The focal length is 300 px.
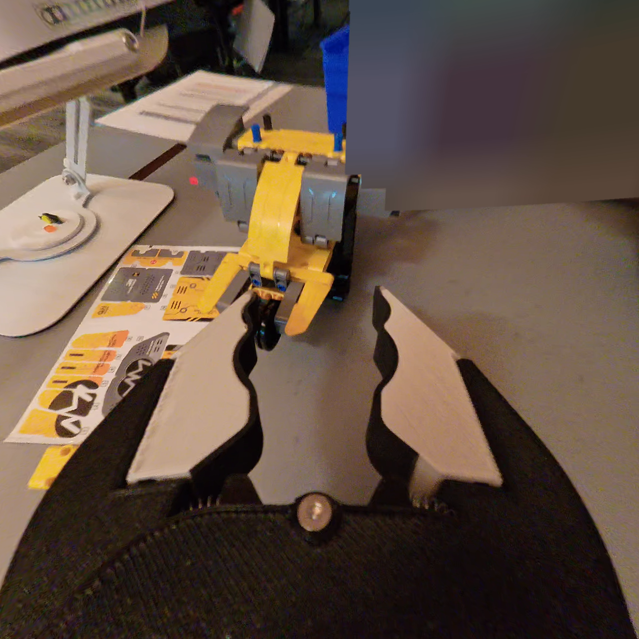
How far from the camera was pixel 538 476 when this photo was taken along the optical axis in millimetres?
61

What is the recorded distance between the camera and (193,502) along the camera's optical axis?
6.1cm

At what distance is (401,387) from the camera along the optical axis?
0.082 m

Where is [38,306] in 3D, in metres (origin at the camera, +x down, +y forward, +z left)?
(-0.010, 0.249, 0.234)

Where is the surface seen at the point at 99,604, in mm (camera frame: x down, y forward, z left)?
(40, 41, 31)

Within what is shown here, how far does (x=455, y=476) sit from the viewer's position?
0.201ft

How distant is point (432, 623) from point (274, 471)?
154 millimetres

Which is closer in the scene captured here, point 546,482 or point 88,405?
point 546,482

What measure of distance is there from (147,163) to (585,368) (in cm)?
52.4

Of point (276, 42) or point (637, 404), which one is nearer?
point (637, 404)

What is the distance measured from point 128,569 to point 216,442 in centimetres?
2.5

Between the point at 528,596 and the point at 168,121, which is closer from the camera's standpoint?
the point at 528,596

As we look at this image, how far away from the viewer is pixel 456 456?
0.213 ft

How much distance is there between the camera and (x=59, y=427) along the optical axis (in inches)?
7.62

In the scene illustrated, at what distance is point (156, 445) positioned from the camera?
0.067 metres

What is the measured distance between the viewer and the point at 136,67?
0.820 ft

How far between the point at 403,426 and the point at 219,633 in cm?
4.9
